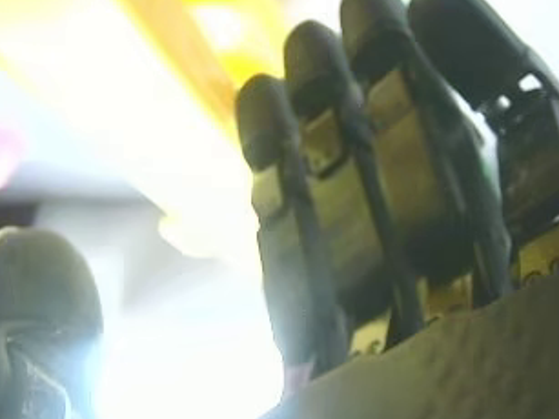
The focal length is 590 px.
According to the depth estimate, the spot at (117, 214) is 58.6 cm from the camera.
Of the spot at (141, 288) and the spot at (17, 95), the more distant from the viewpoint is the spot at (141, 288).
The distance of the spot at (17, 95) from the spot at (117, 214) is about 19.2 cm.
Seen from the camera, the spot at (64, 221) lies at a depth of 61.2 cm.
